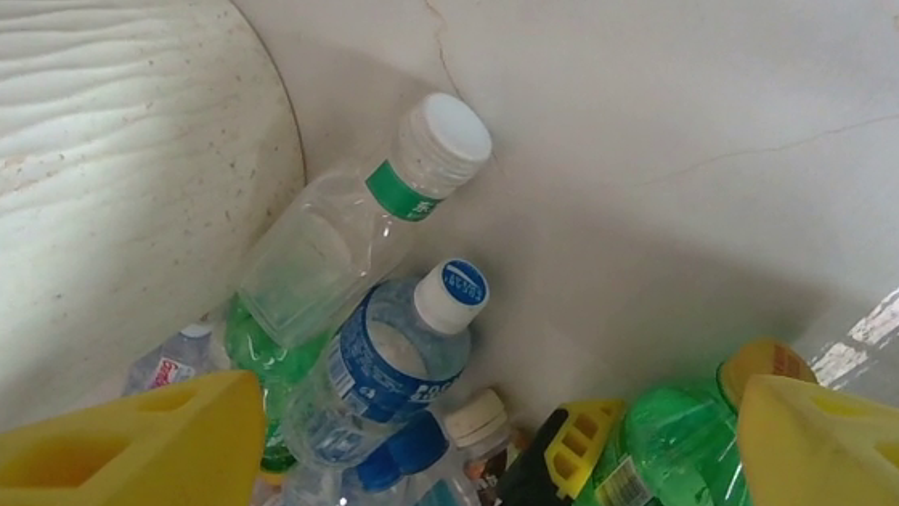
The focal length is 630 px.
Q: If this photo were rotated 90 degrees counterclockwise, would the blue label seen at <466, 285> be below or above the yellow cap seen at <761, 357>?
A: below
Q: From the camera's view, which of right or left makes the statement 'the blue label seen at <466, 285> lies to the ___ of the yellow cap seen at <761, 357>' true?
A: left
